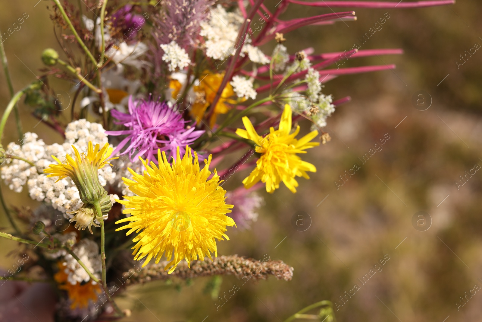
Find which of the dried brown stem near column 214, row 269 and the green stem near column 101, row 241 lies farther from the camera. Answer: dried brown stem
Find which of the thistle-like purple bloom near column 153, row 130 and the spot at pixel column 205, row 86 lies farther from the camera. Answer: spot at pixel column 205, row 86
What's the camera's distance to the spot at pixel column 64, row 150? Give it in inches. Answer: 6.4
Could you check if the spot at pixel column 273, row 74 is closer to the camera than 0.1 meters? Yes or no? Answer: no
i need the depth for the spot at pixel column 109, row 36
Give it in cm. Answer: 18.0
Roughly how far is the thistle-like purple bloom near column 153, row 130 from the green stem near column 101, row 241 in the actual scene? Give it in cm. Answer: 4.9
